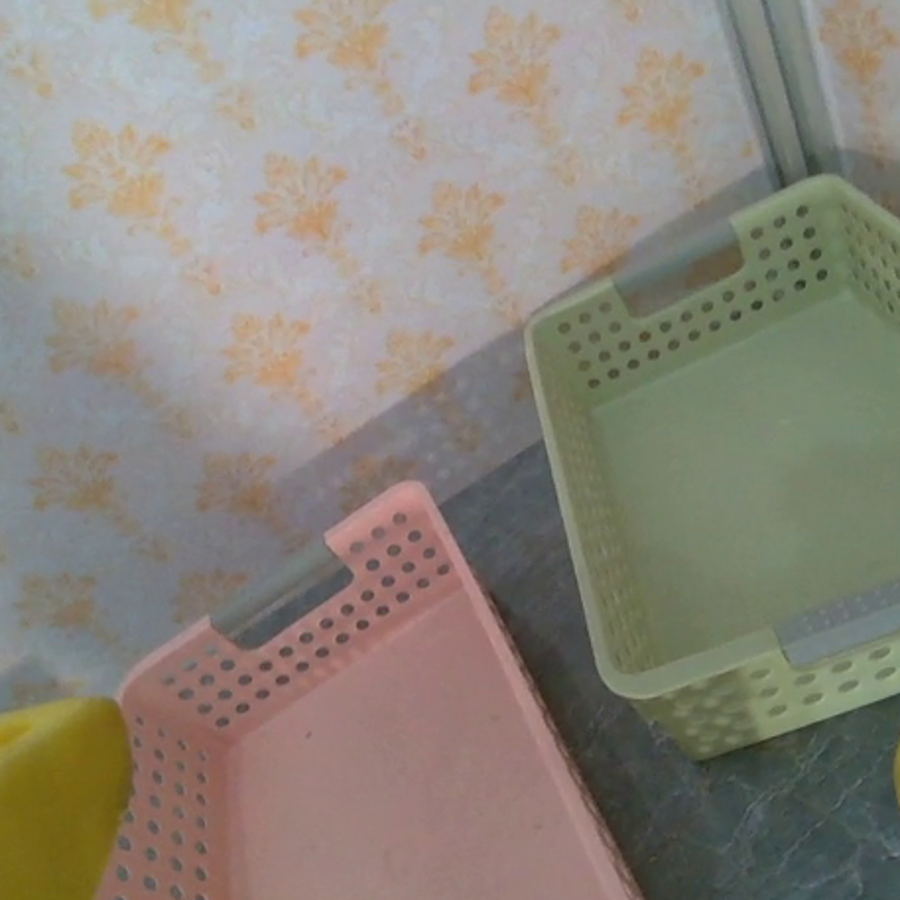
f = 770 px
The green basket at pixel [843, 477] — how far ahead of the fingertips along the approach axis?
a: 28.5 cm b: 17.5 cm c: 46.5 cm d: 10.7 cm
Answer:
a
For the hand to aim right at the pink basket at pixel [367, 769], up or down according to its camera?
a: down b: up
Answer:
a
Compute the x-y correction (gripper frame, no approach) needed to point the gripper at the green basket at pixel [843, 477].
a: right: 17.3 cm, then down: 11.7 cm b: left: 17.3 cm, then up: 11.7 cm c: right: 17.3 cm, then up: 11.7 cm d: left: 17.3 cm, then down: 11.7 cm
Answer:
a
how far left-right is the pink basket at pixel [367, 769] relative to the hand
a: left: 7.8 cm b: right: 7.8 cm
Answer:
a
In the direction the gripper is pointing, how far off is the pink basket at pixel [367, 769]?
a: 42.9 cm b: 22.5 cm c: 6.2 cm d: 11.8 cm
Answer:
b
